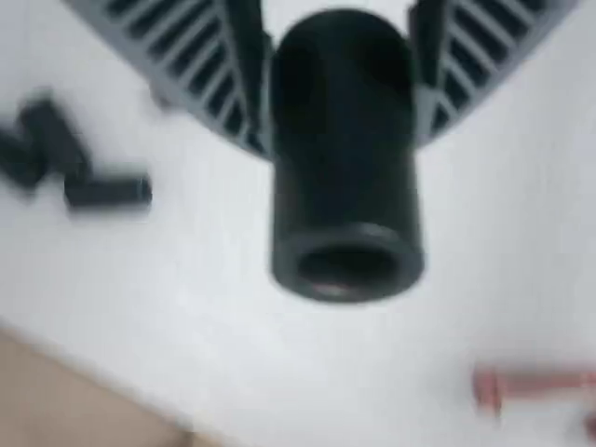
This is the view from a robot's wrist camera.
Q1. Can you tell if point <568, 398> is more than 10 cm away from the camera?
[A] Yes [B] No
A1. [A] Yes

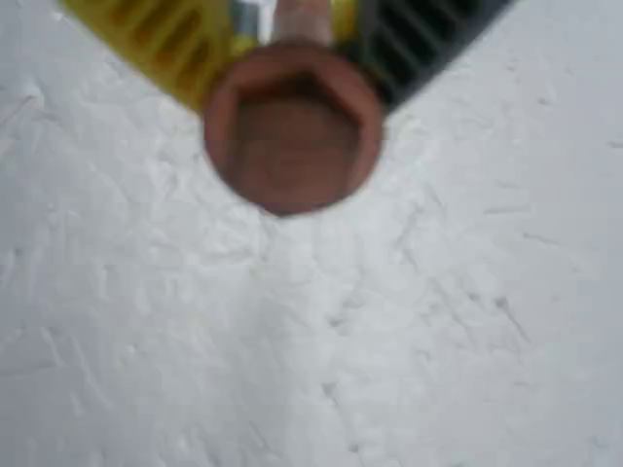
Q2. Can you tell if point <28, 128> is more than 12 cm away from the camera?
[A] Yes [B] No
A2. [A] Yes

